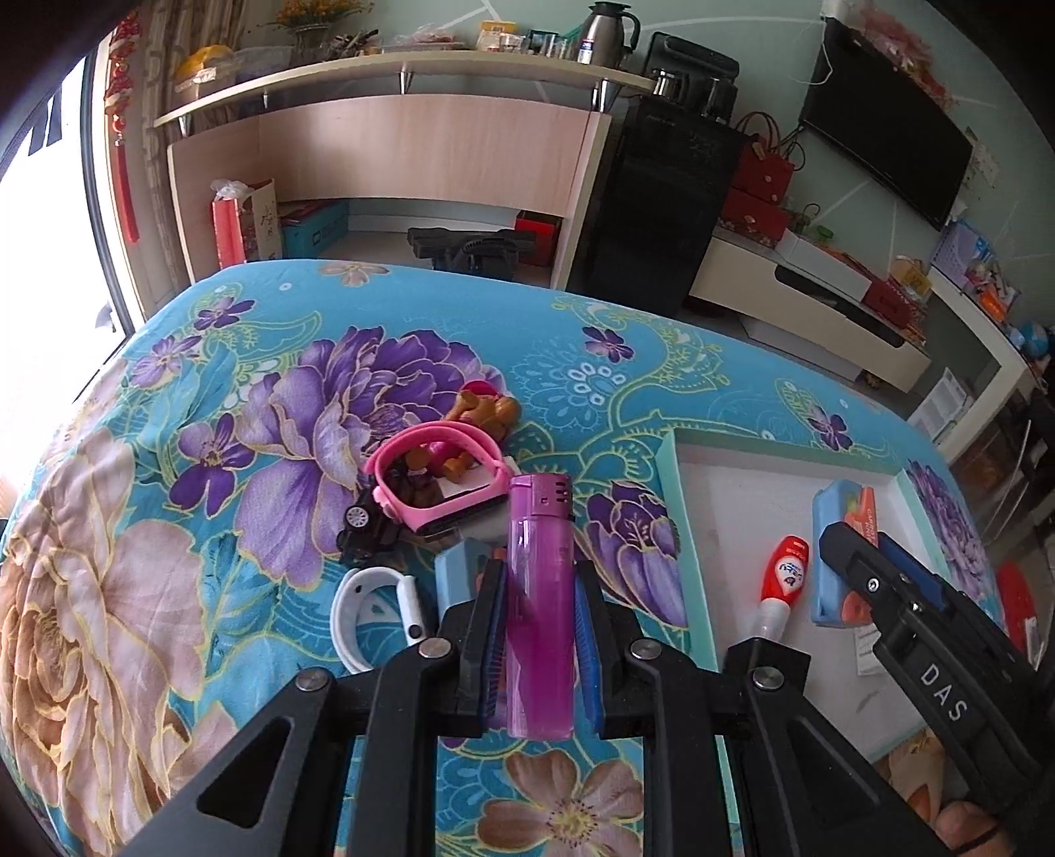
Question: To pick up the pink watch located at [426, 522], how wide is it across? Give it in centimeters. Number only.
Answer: 6.1

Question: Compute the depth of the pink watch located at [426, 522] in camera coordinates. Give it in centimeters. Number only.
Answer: 16.7

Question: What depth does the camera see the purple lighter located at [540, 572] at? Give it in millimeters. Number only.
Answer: 109

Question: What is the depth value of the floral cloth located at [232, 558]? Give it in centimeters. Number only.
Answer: 16.8

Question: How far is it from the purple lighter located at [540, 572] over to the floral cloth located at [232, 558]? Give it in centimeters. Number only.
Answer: 17.4

